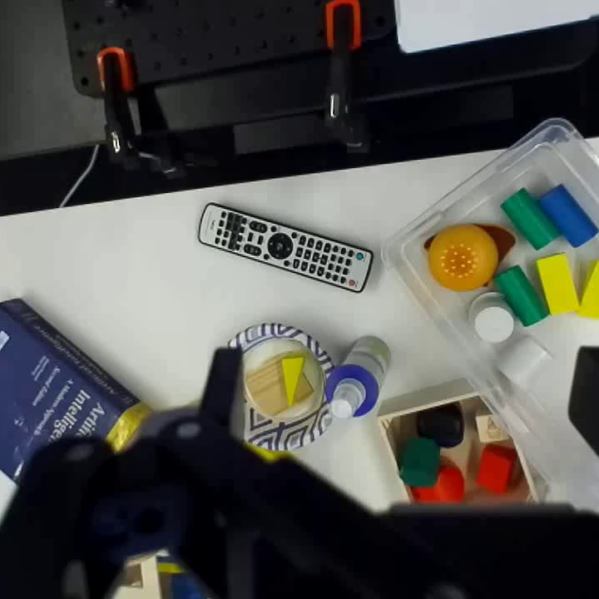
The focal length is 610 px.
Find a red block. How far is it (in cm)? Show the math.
Location: (497, 468)
Opposite edges: (493, 493), (499, 445)
Size in the image = √((499 − 493)² + (493 − 445)²) = 48 px
True size ≈ 5.2 cm
Depth = focal length × true size ÷ size in the image = 610 × 5.2 ÷ 48 = 66.1 cm
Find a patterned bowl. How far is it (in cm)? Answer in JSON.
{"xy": [262, 335], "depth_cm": 70.0}
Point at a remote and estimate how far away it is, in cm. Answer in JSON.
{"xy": [287, 246], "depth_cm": 69.5}
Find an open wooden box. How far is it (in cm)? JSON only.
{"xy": [431, 402], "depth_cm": 64.9}
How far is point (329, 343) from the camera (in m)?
0.710
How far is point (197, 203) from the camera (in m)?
0.724
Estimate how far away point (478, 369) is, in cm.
67.5
